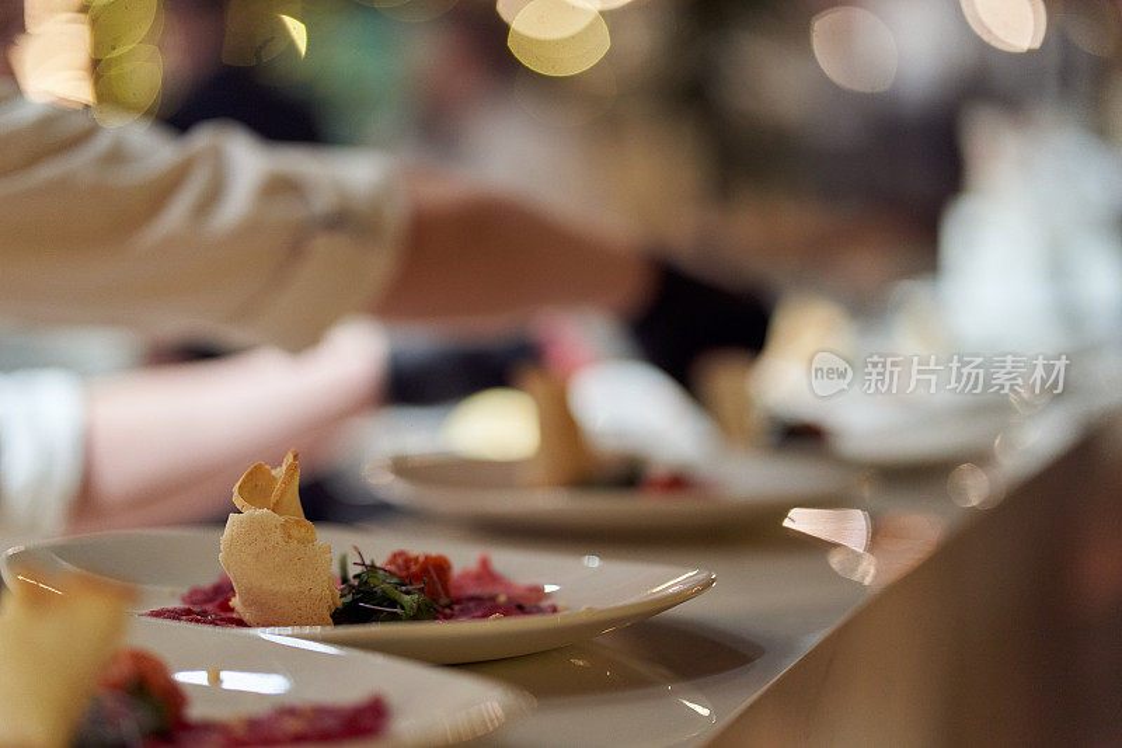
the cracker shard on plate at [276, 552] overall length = 2.6 in
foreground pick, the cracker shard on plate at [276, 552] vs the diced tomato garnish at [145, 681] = the diced tomato garnish
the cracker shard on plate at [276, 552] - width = 1.7 in
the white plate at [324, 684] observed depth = 22.4 in
